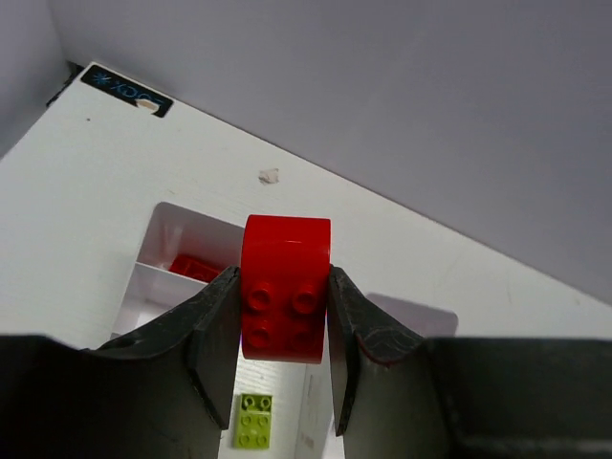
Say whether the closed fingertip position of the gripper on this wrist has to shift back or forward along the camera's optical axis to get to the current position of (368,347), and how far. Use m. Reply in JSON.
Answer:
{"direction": "back", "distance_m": 0.079}

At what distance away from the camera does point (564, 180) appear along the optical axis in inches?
16.52

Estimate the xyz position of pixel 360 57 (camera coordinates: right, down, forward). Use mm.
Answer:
(61, -175, 373)

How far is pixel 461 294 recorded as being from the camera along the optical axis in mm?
511

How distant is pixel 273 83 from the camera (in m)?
0.431

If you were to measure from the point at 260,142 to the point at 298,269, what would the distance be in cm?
40.4

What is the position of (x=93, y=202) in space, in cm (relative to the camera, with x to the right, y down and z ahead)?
(-22.5, -3.4, 40.8)

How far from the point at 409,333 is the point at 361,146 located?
41.3cm

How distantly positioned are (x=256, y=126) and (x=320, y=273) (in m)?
0.398

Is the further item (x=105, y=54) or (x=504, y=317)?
(x=504, y=317)

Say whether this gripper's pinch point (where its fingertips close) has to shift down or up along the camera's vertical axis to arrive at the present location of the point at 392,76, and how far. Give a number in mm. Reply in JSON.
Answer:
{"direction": "up", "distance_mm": 176}

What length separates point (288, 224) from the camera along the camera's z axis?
0.460 feet

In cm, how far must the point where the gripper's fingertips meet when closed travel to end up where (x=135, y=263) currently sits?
18.0

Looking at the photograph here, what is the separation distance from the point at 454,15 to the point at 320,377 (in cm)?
34.2

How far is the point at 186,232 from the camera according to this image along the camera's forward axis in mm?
322

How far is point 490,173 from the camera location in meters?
0.444

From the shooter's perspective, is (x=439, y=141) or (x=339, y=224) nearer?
(x=439, y=141)

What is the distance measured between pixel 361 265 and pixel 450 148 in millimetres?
175

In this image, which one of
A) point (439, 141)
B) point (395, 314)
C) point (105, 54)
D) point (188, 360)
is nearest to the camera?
point (188, 360)

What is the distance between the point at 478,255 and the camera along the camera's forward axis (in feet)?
1.797

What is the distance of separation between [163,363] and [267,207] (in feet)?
1.363

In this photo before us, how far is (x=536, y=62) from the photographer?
1.069 feet

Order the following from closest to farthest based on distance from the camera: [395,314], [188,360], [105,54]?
1. [188,360]
2. [395,314]
3. [105,54]

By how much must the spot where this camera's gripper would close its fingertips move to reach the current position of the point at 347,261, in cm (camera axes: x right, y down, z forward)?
(6.7, 1.9, 32.7)

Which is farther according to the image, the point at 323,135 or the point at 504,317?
the point at 504,317

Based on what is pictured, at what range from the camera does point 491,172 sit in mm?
443

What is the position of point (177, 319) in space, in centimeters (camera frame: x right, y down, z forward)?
(-2.9, 2.1, 9.0)
